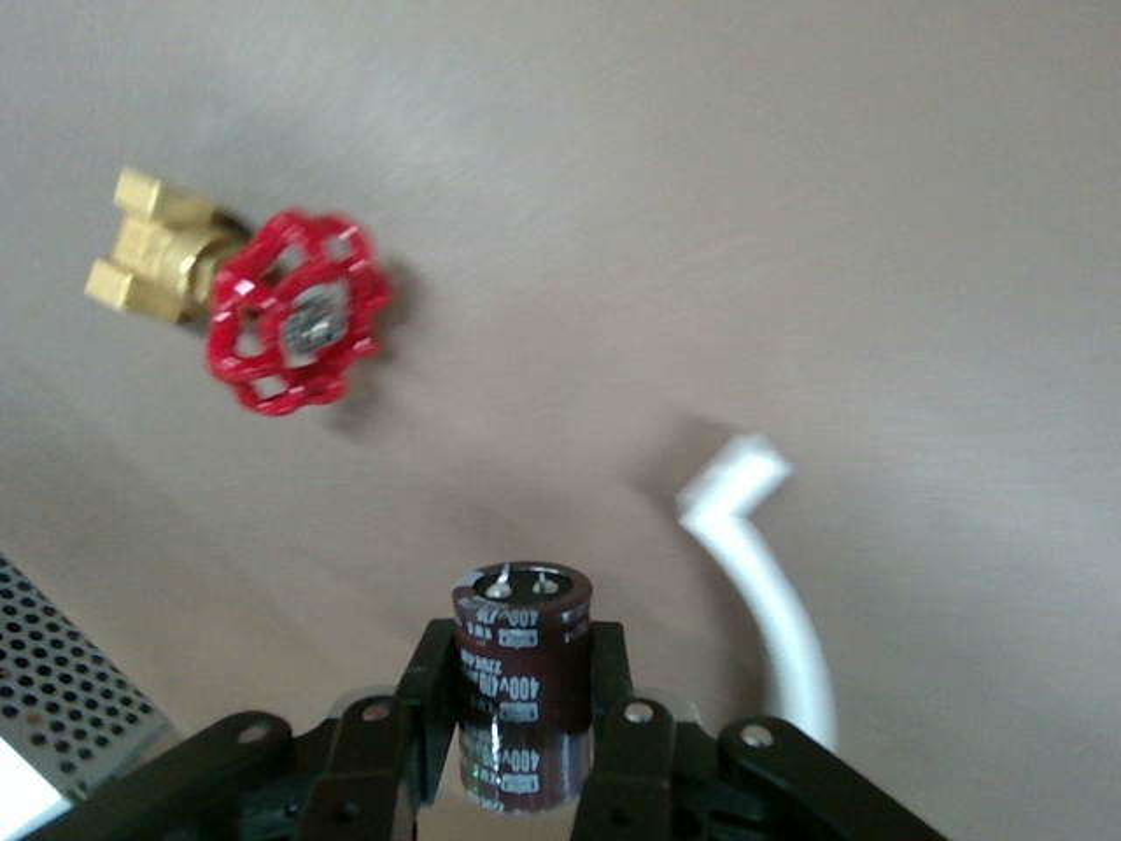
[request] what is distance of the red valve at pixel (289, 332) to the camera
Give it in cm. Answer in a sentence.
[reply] The estimated depth of the red valve at pixel (289, 332) from the camera is 15.3 cm.
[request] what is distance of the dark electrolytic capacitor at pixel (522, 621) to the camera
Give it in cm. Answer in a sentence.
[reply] The estimated depth of the dark electrolytic capacitor at pixel (522, 621) from the camera is 13.4 cm.
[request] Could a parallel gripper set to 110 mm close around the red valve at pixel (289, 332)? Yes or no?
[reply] Yes.
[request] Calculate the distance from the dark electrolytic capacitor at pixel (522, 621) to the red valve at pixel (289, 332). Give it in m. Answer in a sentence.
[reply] The segment joining the dark electrolytic capacitor at pixel (522, 621) and the red valve at pixel (289, 332) has a length of 0.083 m.
